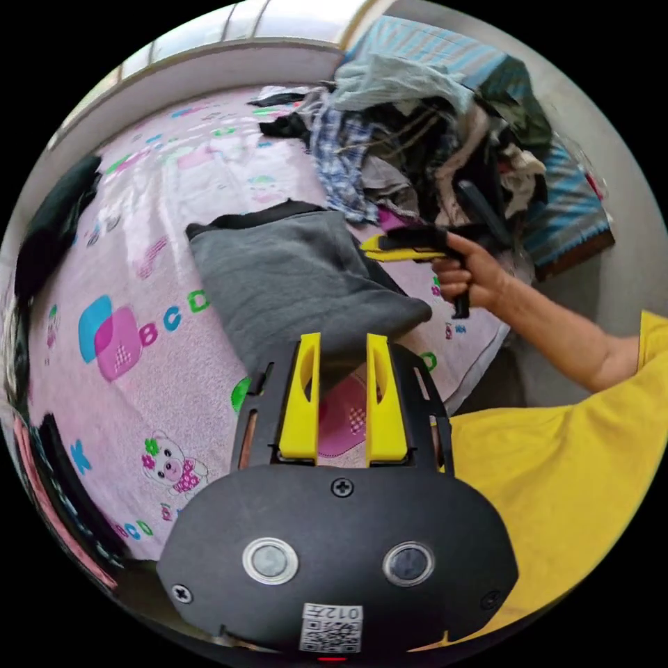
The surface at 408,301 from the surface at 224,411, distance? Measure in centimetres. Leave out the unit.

37.2

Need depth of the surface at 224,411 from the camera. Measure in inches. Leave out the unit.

11.6

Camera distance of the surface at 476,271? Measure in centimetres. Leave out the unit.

21.4

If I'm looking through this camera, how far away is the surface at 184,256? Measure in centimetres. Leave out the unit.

33.3

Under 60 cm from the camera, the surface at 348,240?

yes

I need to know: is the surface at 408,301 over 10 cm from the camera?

yes

